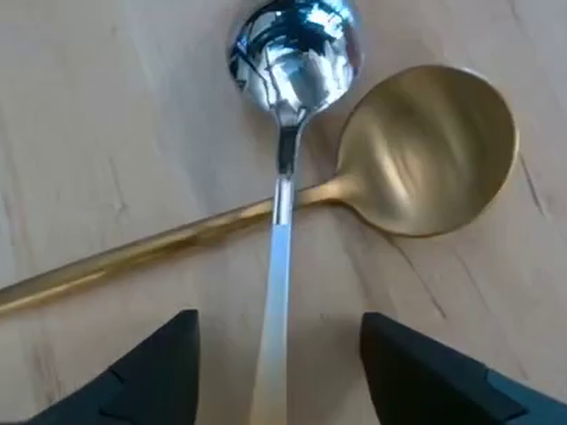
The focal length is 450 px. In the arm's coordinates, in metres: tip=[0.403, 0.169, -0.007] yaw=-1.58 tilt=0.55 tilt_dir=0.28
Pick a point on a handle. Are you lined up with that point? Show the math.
Handle: pixel (41, 288)
Where the gripper would land: (294, 328)
Error right in the picture ≈ -0.066 m
Error up in the picture ≈ 0.009 m
Picture right, in the arm's axes = (cos(yaw), sin(yaw)) = (cos(-1.58), sin(-1.58)) = (-0.009, -1.000)
Picture up, in the arm's axes = (-sin(yaw), cos(yaw)) = (1.000, -0.009)
Move = error right × picture right + error up × picture up = -0.066 × (-0.009, -1.000) + 0.009 × (1.000, -0.009) = (0.010, 0.066) m
Goal = tip + move = (0.403, 0.169) + (0.010, 0.066) = (0.413, 0.235) m
Distance to move = √(0.010² + 0.066²) = 0.067 m
Lined up (within 0.02 m)? 0.067 ≥ 0.02, so no
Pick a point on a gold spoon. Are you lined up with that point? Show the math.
Gold spoon: pixel (429, 137)
Where the gripper would land: (294, 328)
Error right in the picture ≈ 0.031 m
Error up in the picture ≈ 0.041 m
Picture right, in the arm's axes = (cos(yaw), sin(yaw)) = (cos(-1.58), sin(-1.58)) = (-0.009, -1.000)
Picture up, in the arm's axes = (-sin(yaw), cos(yaw)) = (1.000, -0.009)
Move = error right × picture right + error up × picture up = 0.031 × (-0.009, -1.000) + 0.041 × (1.000, -0.009) = (0.041, -0.031) m
Goal = tip + move = (0.403, 0.169) + (0.041, -0.031) = (0.444, 0.138) m
Distance to move = √(0.041² + (-0.031)²) = 0.051 m
Lined up (within 0.02 m)? 0.051 ≥ 0.02, so no
